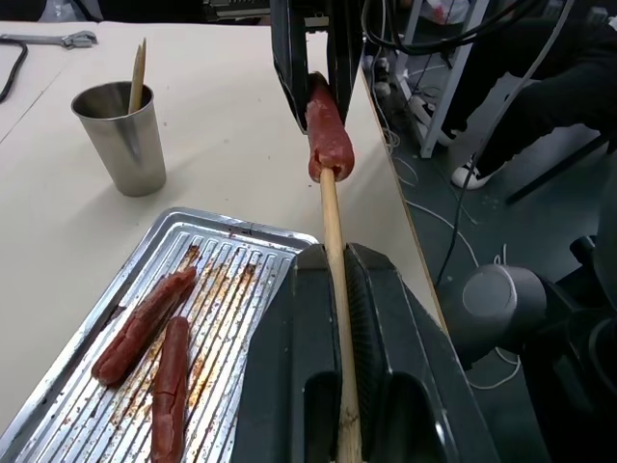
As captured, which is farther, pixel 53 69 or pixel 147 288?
pixel 53 69

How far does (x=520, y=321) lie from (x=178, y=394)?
0.353 meters

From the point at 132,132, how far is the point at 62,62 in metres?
0.341

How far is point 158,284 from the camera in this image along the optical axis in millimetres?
264

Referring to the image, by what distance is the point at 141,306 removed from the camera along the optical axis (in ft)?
0.826

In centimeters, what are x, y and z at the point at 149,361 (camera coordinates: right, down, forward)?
(-9.8, 8.0, 23.8)

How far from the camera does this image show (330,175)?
4.96 inches

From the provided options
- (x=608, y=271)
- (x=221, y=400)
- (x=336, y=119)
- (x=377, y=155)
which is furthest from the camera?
(x=377, y=155)

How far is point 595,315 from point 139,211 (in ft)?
1.409

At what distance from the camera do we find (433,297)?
279 millimetres

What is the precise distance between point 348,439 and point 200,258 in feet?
0.806

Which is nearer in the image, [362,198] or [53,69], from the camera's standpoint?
[362,198]

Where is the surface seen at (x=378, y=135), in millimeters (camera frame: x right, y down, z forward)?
(81, -112, 430)

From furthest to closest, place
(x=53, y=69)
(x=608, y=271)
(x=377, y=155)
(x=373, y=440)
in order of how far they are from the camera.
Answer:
1. (x=53, y=69)
2. (x=377, y=155)
3. (x=608, y=271)
4. (x=373, y=440)

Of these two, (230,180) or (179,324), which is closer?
(179,324)

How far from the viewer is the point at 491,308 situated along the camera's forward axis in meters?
0.419

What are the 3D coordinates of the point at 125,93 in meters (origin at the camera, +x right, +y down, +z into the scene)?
(-0.161, -0.126, 0.337)

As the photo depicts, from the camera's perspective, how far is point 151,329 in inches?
9.75

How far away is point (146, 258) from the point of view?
296mm

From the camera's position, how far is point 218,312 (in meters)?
0.264

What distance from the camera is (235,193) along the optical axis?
1.157 ft

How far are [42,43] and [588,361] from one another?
31.76 inches

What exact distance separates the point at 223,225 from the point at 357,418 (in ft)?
0.856
